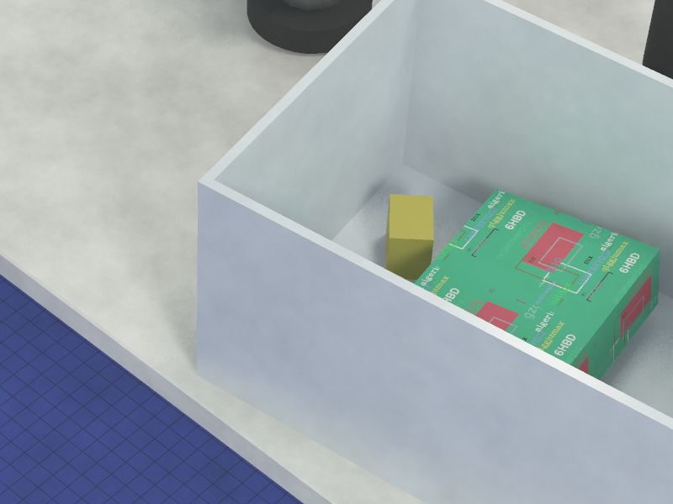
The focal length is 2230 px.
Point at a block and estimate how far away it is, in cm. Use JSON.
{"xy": [409, 235], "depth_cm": 180.3}
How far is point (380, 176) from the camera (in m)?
1.894
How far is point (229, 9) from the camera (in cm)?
205.3
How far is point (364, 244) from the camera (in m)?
1.860
